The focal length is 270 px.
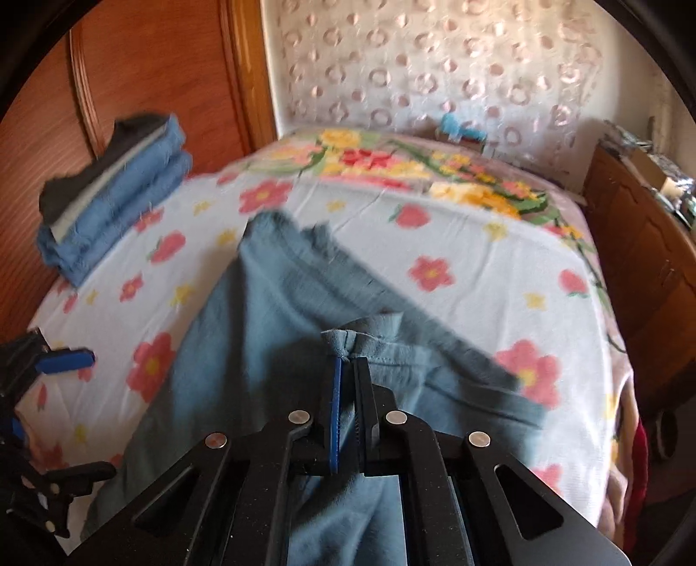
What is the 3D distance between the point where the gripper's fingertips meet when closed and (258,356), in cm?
6.4

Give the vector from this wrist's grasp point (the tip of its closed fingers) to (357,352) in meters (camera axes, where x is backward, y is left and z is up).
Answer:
(-0.023, -0.006, 0.007)

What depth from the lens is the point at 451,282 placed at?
0.644 ft

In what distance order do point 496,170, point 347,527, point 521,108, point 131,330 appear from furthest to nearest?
point 521,108
point 496,170
point 131,330
point 347,527

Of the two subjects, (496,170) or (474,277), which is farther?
(496,170)

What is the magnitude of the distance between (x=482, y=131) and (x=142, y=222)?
190.9 cm

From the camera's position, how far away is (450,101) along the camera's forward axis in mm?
1367

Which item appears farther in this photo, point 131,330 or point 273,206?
point 273,206

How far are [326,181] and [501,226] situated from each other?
7.95 inches

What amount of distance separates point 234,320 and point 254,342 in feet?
0.082

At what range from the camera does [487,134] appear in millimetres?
1417

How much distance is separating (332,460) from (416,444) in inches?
0.98

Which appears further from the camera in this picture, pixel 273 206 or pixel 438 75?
pixel 438 75

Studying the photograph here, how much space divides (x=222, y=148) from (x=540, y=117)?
6.143ft

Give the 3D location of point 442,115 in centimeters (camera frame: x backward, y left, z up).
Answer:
(-146.3, -65.0, 123.0)

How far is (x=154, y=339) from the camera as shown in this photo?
0.580ft

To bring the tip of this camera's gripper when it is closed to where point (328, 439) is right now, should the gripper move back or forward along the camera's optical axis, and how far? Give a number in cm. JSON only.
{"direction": "back", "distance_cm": 5.3}

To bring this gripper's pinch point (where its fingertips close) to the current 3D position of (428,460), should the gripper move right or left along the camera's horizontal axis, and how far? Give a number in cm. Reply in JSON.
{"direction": "right", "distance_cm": 2.1}

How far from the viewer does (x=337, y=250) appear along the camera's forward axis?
0.727 ft

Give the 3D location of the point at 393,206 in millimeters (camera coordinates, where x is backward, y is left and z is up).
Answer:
(-262, -48, 93)

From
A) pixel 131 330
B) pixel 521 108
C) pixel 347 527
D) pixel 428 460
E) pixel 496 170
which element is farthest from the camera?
pixel 521 108

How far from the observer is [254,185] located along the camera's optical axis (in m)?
0.314

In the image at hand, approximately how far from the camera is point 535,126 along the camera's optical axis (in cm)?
120.9

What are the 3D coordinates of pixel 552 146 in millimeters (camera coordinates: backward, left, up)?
(-1234, -1392, 1026)

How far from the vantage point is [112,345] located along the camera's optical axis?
173 millimetres

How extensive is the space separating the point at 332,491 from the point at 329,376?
5.9cm

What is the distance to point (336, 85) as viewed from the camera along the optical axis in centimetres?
152.1
